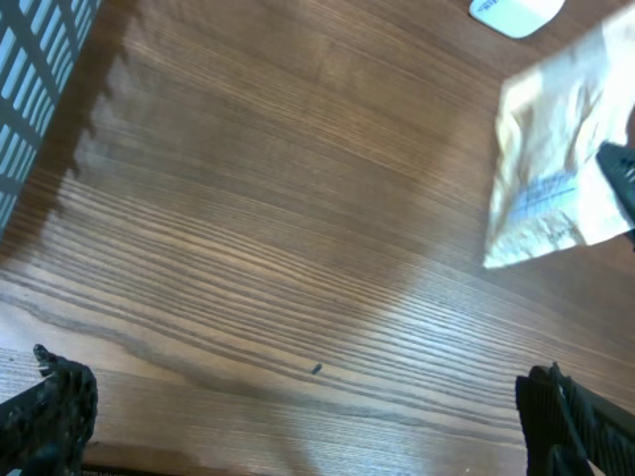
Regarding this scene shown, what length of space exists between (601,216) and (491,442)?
0.33 m

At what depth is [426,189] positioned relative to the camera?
48.8 centimetres

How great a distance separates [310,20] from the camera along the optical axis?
1.436ft

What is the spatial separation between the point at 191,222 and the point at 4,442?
34.2cm

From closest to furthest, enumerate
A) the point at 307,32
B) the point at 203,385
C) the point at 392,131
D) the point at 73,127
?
the point at 73,127, the point at 203,385, the point at 307,32, the point at 392,131

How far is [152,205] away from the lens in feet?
1.27

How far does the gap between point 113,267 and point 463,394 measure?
0.41 metres

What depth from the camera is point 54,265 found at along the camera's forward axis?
36.1 centimetres

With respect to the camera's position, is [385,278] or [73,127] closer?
[73,127]

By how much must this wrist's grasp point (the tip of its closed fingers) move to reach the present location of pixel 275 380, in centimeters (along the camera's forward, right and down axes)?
(33.4, -3.9, 10.9)

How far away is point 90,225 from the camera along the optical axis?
370mm

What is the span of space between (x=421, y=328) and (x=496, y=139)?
0.805 feet

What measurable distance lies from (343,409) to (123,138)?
346 millimetres

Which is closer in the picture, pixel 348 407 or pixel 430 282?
pixel 348 407

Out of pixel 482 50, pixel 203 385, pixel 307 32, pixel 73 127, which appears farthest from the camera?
pixel 482 50

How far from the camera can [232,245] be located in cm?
41.3

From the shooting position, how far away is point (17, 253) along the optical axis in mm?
351

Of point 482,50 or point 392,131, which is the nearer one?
point 392,131

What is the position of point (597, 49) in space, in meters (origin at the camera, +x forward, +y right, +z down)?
(0.361, 0.235, -0.158)

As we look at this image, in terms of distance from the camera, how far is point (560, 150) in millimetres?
367

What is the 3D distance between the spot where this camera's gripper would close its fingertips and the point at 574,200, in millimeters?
323

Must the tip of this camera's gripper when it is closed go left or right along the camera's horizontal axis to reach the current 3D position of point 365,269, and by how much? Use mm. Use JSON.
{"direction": "right", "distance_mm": 54}

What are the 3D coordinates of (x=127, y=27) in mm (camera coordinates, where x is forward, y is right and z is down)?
(377, -169, -188)

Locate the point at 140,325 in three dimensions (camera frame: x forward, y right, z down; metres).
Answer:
(0.385, -0.160, 0.080)

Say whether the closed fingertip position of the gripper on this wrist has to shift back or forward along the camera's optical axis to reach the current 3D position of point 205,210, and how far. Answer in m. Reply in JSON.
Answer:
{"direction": "forward", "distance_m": 0.308}

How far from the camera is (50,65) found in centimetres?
29.6

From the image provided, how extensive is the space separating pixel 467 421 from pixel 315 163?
354 mm
